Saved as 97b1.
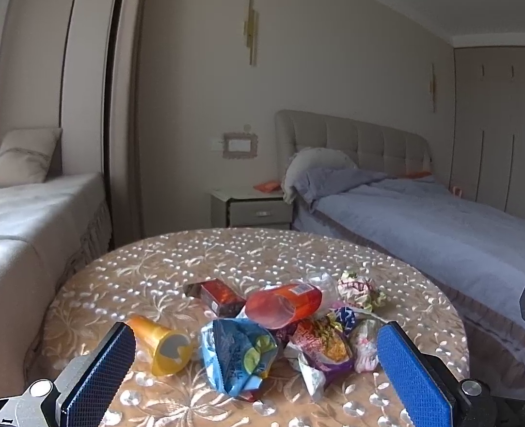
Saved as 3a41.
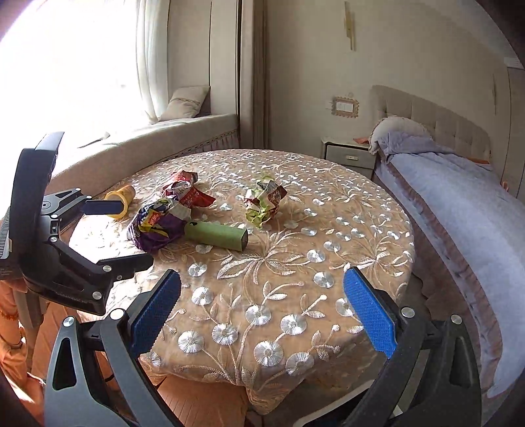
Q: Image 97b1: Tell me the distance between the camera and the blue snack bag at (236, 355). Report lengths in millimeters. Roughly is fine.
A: 272 millimetres
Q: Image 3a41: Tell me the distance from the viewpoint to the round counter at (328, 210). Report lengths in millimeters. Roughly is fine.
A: 350 millimetres
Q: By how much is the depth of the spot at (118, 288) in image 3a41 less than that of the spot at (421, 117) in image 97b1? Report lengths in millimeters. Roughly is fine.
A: 2680 millimetres
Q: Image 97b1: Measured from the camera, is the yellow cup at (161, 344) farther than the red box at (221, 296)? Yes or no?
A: no
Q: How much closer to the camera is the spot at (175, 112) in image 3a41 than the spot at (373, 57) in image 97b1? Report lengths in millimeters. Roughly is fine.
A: 1098 millimetres
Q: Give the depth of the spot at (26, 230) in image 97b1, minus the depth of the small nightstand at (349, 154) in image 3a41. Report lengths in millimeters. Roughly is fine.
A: -1060 millimetres
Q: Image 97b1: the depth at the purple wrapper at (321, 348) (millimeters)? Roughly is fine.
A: 298 millimetres
